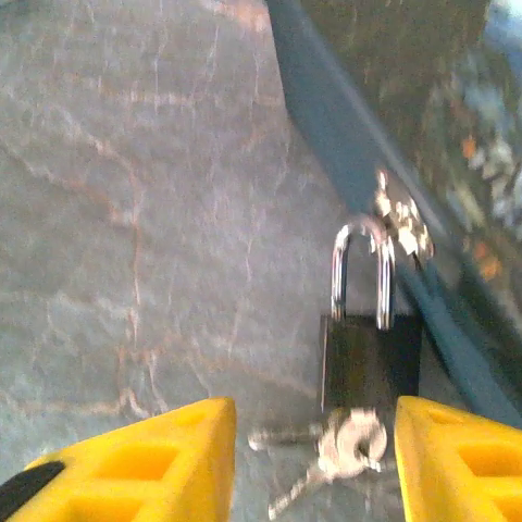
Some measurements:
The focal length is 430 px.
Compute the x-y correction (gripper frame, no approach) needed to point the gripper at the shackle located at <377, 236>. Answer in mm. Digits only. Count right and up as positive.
16, 30
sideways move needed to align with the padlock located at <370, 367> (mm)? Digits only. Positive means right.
16
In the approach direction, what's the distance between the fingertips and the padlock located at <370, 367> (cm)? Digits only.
3.1
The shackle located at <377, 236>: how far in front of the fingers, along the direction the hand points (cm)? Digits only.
3.2
